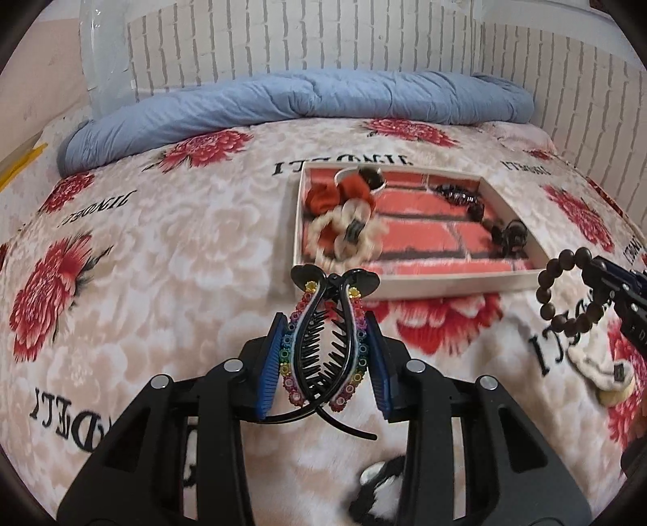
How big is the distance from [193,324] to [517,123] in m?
1.235

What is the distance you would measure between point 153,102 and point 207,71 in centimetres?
37.3

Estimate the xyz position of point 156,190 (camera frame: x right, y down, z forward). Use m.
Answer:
(-0.326, -0.131, 0.397)

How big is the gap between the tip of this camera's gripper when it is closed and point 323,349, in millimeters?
79

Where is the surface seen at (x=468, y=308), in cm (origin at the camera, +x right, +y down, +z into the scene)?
(15.1, 5.3, 22.5)

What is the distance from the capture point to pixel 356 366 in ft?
0.309

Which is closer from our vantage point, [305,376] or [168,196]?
[305,376]

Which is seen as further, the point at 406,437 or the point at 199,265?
the point at 199,265

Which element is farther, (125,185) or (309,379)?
(125,185)

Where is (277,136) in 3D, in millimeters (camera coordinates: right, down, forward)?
(-116, -300, 565)

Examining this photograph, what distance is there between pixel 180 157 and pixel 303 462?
2.124 ft

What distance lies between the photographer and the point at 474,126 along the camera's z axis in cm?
77.6

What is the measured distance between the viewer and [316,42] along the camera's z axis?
0.814 m

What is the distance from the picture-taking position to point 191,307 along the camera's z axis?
0.219m

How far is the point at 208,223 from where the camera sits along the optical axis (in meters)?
0.314

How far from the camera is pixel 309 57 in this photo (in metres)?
0.863

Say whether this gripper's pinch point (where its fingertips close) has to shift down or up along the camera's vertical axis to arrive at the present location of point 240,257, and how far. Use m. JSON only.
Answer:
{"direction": "up", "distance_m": 0.035}

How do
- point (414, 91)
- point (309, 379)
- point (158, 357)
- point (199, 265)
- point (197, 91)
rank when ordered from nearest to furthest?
point (309, 379), point (158, 357), point (199, 265), point (197, 91), point (414, 91)

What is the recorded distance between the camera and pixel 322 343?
20.2cm

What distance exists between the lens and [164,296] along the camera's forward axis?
22.6 centimetres

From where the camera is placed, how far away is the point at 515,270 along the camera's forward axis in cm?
26.1

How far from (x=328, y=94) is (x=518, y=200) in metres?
0.607

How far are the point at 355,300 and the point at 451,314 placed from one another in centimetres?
15.8

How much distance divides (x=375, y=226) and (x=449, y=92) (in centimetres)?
83.8

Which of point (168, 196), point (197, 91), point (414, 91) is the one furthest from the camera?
point (414, 91)

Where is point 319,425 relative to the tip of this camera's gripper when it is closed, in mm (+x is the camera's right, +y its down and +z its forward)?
(-3, 87, 23)

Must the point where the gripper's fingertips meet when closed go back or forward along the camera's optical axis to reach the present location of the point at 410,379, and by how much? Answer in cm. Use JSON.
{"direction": "back", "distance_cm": 6.1}
